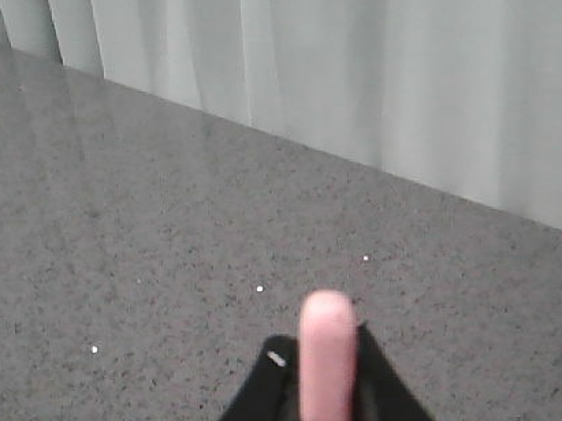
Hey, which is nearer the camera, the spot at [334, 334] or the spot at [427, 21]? The spot at [334, 334]
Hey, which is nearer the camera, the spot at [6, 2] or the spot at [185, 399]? The spot at [185, 399]
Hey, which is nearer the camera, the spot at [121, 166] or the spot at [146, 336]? The spot at [146, 336]
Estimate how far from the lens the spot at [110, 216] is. 25.7 in
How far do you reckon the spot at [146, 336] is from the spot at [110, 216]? 7.3 in
